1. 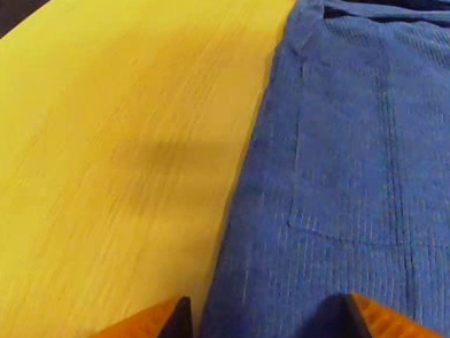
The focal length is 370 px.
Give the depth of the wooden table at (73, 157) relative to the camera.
21.9 centimeters
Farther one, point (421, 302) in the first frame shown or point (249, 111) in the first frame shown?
point (249, 111) in the first frame shown
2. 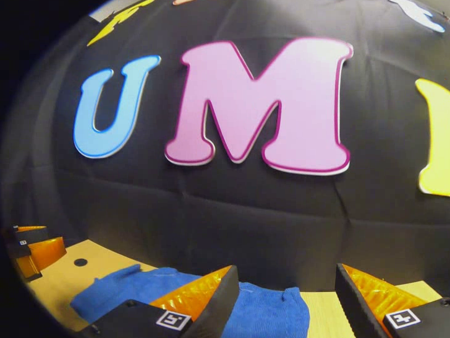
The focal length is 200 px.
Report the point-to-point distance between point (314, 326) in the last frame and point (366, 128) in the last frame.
42.9 centimeters
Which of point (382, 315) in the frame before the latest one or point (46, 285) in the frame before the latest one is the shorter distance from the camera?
point (382, 315) in the frame before the latest one
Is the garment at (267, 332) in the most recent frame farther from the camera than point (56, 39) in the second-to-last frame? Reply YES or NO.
NO
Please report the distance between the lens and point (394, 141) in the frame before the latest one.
19.2 centimeters
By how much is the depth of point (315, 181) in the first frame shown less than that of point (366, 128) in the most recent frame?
8.5 centimeters
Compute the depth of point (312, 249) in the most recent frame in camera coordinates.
31.1 centimeters
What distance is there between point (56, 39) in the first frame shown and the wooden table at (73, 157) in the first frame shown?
20.3 centimeters
